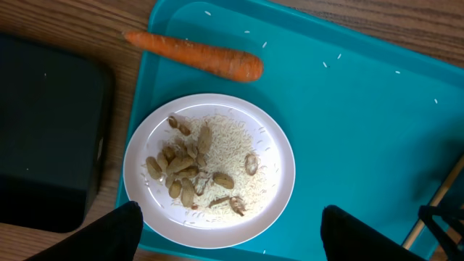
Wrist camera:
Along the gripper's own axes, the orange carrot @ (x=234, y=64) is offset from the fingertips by 0.002 metres to the right, 0.031 metres up and 0.152 metres forward.
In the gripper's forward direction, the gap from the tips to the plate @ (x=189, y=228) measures 0.135 metres.
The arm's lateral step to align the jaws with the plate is 0.052 metres to the left.
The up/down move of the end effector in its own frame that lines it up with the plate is 0.162 metres down.
